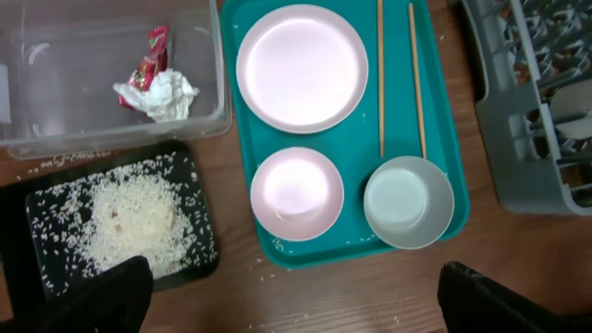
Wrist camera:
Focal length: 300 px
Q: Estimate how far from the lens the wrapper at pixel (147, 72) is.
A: About 15.3in
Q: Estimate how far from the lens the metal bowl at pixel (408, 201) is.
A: About 17.0in
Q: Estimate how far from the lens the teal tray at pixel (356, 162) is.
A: About 17.2in
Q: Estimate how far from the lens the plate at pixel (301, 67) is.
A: About 17.3in
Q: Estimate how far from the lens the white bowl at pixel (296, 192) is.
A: About 16.5in
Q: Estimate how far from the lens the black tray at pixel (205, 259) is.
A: About 16.6in
